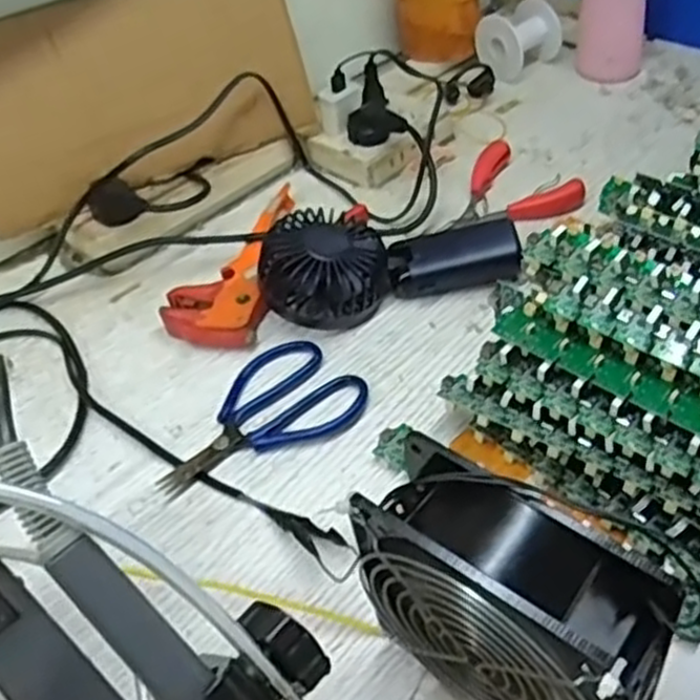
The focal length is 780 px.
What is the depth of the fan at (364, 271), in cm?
55.5
